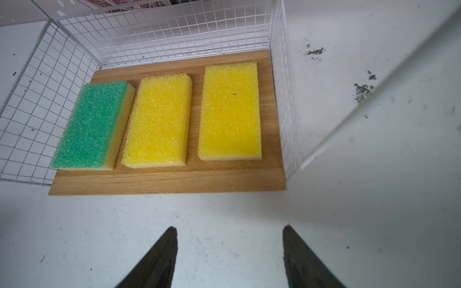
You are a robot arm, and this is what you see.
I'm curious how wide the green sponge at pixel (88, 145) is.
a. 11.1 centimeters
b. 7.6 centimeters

b

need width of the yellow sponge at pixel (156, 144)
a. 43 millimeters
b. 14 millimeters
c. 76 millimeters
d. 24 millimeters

c

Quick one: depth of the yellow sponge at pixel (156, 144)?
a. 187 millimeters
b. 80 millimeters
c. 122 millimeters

a

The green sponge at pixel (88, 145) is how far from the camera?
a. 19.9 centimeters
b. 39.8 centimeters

a

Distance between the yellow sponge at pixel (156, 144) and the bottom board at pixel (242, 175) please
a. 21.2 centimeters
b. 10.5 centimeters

b

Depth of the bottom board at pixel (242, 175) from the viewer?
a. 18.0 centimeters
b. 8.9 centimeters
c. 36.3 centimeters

a

